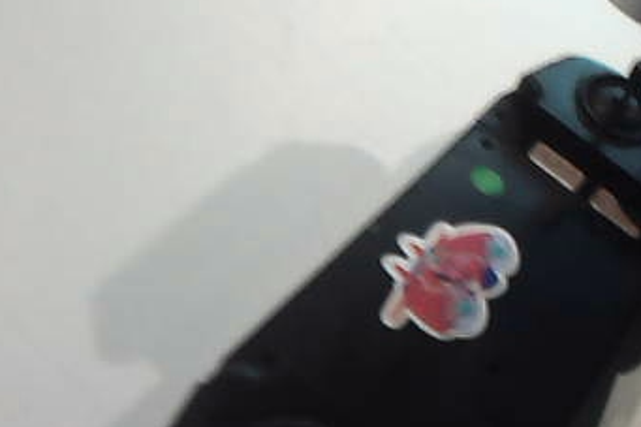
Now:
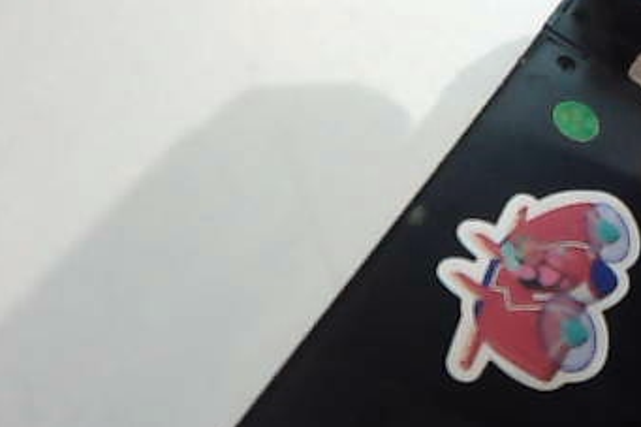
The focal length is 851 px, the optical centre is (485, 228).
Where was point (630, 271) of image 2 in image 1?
[510, 278]
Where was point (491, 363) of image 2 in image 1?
[409, 320]
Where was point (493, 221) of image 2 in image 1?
[421, 236]
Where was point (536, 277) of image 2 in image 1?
[445, 273]
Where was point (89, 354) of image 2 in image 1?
[162, 297]
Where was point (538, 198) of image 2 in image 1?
[453, 226]
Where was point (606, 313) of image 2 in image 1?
[488, 300]
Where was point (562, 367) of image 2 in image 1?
[454, 328]
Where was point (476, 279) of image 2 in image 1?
[406, 269]
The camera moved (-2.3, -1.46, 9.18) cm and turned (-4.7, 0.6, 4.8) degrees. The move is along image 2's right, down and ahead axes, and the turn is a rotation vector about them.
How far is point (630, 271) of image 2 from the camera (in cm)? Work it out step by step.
In image 1: (510, 278)
Lens distortion: small
Corrected for the turn = (510, 278) rotated by (4.7, -0.6, -4.8) degrees = (502, 206)
Shift in x = 502 - 630 = -128 px
Pixels from centre = 502 - 485 = 17 px
Depth = (focal length * move right - pixels from centre * move ahead) / shift = (851 * (-2.3) - 17 * 9.18) / (-128) = (-1957.3 - 156.06) / (-128) = -2113.36 / (-128) = 16.5 cm
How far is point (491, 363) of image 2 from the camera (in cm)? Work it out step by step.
In image 1: (409, 320)
Lens distortion: small
Corrected for the turn = (409, 320) rotated by (4.7, -0.6, -4.8) degrees = (405, 256)
Shift in y = 256 - 363 = -107 px
Pixels from centre = 256 - 228 = 28 px
Depth = (focal length * move down - pixels from centre * move ahead) / shift = (851 * (-1.46) - 28 * 9.18) / (-107) = (-1242.46 - 257.04) / (-107) = -1499.5 / (-107) = 14.0 cm
